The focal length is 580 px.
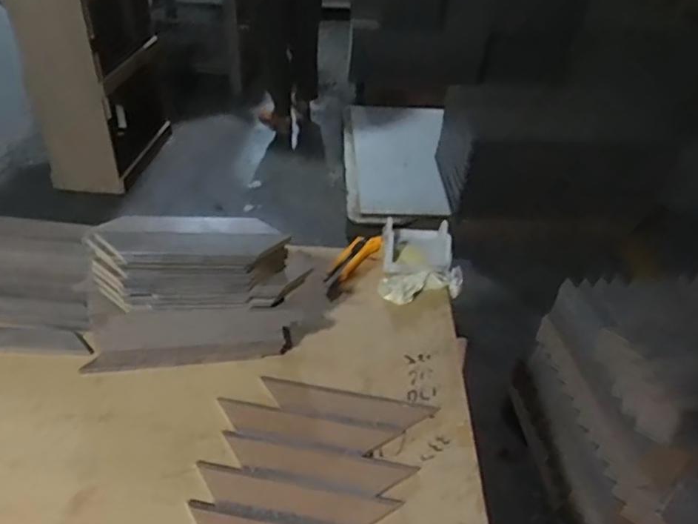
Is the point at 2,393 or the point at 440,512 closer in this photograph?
the point at 440,512

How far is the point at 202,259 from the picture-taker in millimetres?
664

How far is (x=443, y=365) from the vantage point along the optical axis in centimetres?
77.1

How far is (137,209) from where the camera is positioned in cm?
256.6

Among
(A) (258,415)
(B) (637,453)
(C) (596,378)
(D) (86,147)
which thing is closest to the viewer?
(A) (258,415)

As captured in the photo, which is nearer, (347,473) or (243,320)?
(347,473)

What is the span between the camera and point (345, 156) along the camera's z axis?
104.22 inches

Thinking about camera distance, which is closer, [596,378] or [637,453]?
[637,453]

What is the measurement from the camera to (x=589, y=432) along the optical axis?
4.154ft

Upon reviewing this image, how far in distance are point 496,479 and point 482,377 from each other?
0.308m

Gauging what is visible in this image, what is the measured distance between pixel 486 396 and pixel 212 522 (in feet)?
3.904

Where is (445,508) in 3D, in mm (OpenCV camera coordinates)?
(103, 264, 619)

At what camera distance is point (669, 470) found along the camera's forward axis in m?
1.082

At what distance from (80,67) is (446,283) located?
1813mm

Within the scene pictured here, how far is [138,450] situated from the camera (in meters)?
0.649

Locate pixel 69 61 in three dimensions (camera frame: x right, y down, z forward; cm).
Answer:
(-101.6, -72.9, 209.7)

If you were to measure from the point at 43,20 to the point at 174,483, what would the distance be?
195.2 centimetres

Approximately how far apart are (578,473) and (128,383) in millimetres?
1030

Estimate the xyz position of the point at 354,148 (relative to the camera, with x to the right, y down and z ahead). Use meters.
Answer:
(0.027, -0.512, 2.612)

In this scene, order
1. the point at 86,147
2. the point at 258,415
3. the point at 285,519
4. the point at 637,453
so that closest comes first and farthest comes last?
the point at 285,519, the point at 258,415, the point at 637,453, the point at 86,147

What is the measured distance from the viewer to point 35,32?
2.026 m

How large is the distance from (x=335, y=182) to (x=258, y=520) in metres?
2.083

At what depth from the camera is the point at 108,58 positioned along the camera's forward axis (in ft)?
8.471
